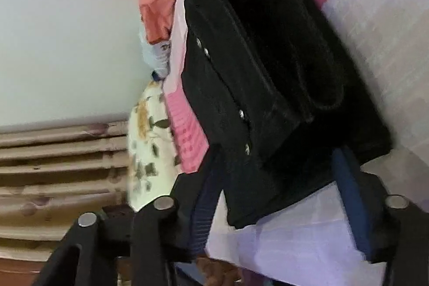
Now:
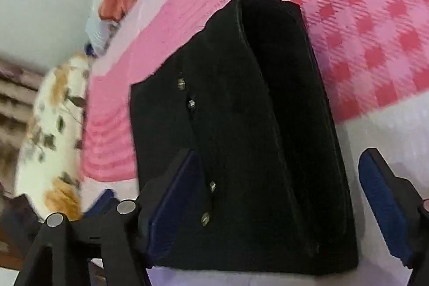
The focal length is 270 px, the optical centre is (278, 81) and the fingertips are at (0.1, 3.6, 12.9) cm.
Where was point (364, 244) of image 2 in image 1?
[390, 115]
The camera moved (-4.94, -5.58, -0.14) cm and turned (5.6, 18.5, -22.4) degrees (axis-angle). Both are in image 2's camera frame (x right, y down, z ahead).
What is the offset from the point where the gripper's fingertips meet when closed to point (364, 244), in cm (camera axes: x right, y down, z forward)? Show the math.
Same point in image 1: (390, 115)
Lens distortion: too large to triangulate
Depth ≈ 13.3 cm
Right of the camera ≈ 5.1 cm
Down from the camera ≈ 9.7 cm
From the fingertips = (right, down, depth) − fingertips = (5.1, 9.7, 13.3) − (0.1, 3.6, 12.9) = (5.0, 6.1, 0.4) cm
Would the fingertips close on that exact spot? no
